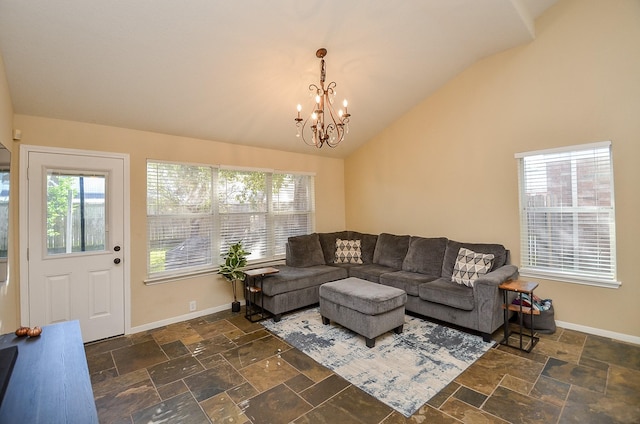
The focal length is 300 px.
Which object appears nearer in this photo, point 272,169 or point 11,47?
point 11,47

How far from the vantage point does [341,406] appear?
7.02 ft

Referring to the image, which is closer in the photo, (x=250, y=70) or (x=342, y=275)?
(x=250, y=70)

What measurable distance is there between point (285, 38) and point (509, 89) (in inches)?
109

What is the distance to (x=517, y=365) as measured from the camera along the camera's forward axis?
8.57 feet

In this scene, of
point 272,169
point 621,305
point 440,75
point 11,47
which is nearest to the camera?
point 11,47

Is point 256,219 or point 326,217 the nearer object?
point 256,219

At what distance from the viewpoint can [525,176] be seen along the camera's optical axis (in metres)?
3.58

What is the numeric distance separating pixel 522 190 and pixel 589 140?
78 cm

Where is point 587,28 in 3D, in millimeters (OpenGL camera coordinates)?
(2770, 1900, -3074)

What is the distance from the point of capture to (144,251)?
3.57 meters

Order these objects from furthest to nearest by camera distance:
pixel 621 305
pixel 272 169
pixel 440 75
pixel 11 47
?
pixel 272 169 → pixel 440 75 → pixel 621 305 → pixel 11 47

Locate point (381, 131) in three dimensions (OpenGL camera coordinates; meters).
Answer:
(1.05, 1.38, -5.09)

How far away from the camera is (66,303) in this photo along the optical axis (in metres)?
3.12

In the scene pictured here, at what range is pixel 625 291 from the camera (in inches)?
116

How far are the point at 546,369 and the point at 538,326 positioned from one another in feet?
2.89

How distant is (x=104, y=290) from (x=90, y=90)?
6.90ft

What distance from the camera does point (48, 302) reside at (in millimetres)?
3027

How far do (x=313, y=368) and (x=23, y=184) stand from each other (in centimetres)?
327

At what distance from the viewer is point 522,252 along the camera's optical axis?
3598 millimetres

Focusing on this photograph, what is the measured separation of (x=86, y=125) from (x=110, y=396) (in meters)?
2.69

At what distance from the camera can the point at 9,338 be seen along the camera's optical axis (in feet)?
5.46

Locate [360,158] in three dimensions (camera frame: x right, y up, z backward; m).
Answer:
(0.75, 0.99, -5.50)
